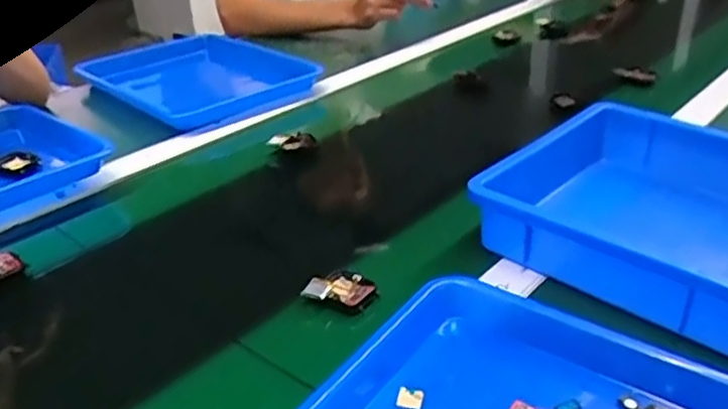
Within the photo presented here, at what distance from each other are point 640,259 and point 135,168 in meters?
0.523

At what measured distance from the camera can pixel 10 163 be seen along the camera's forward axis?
68.8cm

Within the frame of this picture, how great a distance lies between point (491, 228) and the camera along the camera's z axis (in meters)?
0.542

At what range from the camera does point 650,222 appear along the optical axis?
0.677 meters

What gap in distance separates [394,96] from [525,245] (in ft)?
2.098

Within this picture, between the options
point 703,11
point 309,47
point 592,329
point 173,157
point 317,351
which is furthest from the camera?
point 703,11

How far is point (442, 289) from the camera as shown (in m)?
0.482

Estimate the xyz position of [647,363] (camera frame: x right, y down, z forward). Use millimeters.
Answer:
(179, 100, 420)

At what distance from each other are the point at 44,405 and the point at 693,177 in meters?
0.906

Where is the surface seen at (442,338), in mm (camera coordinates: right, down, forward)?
(55, 95, 469)

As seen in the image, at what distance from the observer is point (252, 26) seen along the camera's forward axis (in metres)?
1.146

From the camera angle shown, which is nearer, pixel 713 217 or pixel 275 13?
pixel 713 217

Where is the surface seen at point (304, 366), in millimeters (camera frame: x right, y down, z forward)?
(-47, 128, 526)

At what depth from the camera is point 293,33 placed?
1.151m

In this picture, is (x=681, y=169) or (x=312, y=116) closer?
(x=681, y=169)

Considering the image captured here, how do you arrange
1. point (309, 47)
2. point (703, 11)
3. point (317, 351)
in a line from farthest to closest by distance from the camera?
point (703, 11) → point (309, 47) → point (317, 351)

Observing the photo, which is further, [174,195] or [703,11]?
[703,11]

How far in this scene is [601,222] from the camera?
0.702 meters

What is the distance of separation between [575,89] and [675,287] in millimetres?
697

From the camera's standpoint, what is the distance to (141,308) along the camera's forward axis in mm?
964

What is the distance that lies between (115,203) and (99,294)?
290mm

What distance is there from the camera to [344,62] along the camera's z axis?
1.036 m

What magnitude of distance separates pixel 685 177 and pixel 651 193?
0.128ft
